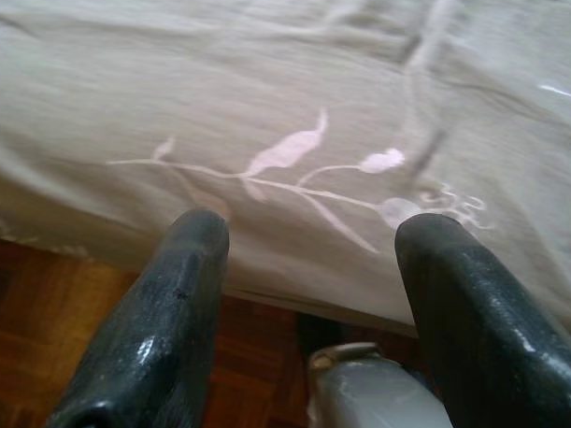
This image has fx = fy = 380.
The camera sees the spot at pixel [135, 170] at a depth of 26.2 cm.
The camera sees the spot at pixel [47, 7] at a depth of 26.8 cm.
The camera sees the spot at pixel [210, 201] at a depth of 26.1 cm.
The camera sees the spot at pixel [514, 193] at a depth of 23.1 cm.
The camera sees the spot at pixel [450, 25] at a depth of 25.8 cm.
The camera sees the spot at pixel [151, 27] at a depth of 26.9 cm.
